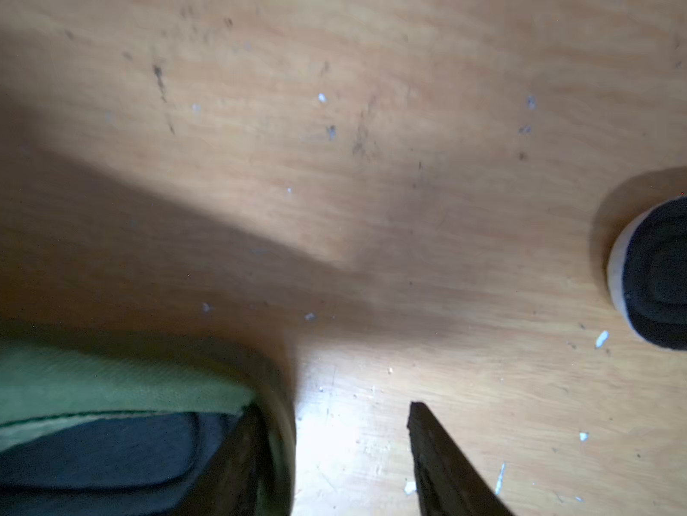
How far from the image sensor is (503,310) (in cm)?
13.5

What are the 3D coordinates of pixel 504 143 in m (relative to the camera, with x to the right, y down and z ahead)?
(0.070, -0.046, 0.130)

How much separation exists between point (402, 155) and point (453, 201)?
0.029 meters

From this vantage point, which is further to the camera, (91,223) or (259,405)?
(91,223)

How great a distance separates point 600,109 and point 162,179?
19.2 cm

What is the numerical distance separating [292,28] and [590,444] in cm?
22.1

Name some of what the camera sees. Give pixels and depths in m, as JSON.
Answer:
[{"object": "insole", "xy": [82, 451], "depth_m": 0.117}]

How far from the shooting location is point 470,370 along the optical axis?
13.6cm

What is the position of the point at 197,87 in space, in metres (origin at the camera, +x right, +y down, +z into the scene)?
(-0.062, -0.067, 0.117)

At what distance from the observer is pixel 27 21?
11.0 centimetres

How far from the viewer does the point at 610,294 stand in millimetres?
138

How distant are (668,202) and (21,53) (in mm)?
274

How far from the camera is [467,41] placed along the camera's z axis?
12.5cm

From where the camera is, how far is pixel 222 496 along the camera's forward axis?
0.071m

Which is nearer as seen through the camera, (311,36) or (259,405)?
(259,405)

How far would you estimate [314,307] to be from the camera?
0.128m

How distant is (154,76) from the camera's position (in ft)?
0.379
